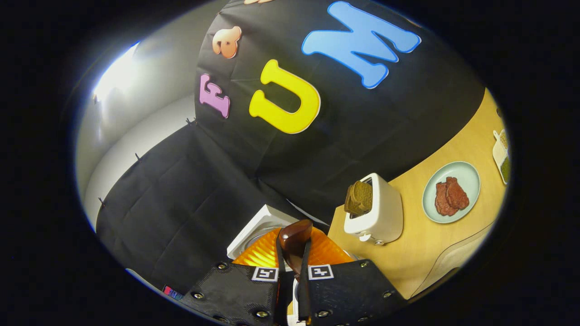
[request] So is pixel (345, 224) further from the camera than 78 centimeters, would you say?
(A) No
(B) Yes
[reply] A
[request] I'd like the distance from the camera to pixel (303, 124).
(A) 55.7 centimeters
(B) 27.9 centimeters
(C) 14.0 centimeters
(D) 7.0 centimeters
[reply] A
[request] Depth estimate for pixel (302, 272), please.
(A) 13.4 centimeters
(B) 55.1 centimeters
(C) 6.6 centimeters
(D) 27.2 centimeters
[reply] C
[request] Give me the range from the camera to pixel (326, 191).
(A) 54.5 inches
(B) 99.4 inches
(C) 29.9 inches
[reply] C
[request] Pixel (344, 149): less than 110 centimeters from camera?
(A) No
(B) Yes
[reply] B
